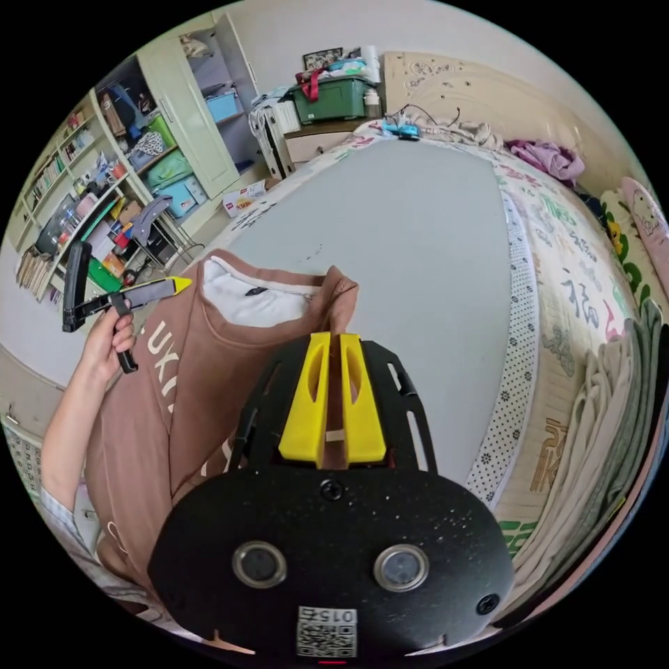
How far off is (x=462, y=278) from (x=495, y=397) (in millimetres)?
168

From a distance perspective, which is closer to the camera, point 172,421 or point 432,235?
point 172,421

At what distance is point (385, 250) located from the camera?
0.284m

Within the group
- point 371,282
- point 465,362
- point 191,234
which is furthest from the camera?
point 191,234

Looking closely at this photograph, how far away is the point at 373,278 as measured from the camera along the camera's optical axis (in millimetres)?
264

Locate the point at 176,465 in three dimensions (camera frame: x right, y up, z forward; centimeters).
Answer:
(-20.0, -16.4, 16.9)

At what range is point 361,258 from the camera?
0.284 m

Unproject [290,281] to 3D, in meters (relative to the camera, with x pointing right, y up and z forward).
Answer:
(-0.060, 0.077, 0.263)

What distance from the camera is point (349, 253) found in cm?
29.4

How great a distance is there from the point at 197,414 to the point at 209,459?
0.059 metres

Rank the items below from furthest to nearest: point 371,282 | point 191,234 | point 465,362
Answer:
point 191,234
point 371,282
point 465,362

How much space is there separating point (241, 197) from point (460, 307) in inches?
79.75

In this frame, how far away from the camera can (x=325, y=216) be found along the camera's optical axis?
357 millimetres

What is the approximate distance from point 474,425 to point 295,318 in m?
0.239

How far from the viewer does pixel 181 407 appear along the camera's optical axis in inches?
8.06

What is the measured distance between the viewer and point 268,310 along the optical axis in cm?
24.9

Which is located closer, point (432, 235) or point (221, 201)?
point (432, 235)

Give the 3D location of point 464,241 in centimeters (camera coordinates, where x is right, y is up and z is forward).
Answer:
(22.8, 16.5, 27.1)

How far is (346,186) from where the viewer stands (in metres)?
0.413

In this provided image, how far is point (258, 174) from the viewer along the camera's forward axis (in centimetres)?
188.3

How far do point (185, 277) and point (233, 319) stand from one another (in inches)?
6.48

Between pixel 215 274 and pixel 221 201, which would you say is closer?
pixel 215 274

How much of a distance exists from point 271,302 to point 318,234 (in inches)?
6.73
